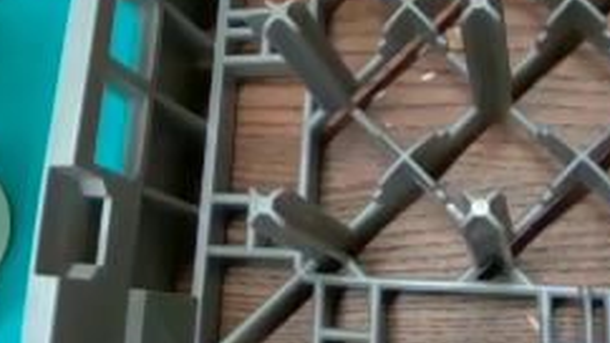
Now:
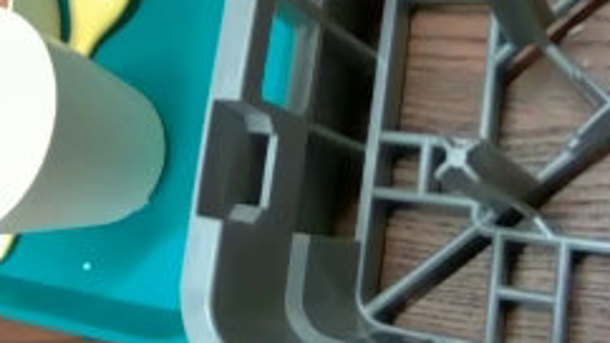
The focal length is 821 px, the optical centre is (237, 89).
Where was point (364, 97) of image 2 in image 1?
[197, 163]
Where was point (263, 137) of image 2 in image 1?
[98, 200]
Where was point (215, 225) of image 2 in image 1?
[53, 282]
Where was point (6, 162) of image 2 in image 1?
out of view
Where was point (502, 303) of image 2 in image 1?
out of view
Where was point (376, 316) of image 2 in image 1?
out of view
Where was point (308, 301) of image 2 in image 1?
out of view
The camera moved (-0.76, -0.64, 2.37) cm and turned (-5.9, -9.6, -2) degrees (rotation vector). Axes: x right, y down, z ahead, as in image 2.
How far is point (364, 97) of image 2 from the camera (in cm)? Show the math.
In image 1: (197, 163)
Lens distortion: small
Without the rotation = (197, 163) rotated by (5.9, 9.6, 2) degrees = (334, 79)
Parallax in x = 334 − 364 = -30 px
Pixels from centre = 334 − 237 = 97 px
Depth = (focal length × move right − pixels from centre × move ahead) / parallax = (821 × (-0.76) − 97 × 2.37) / (-30) = (-623.96 − 229.89) / (-30) = -853.85 / (-30) = 28.5 cm
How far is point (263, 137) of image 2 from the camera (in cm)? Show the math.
In image 1: (98, 200)
Lens distortion: small
Without the rotation = (98, 200) rotated by (5.9, 9.6, 2) degrees = (235, 111)
Parallax in x = 235 − 263 = -28 px
Pixels from centre = 235 − 237 = -2 px
Depth = (focal length × move right − pixels from centre × move ahead) / parallax = (821 × (-0.76) − (-2) × 2.37) / (-28) = (-623.96 − (-4.74)) / (-28) = -619.22 / (-28) = 22.1 cm
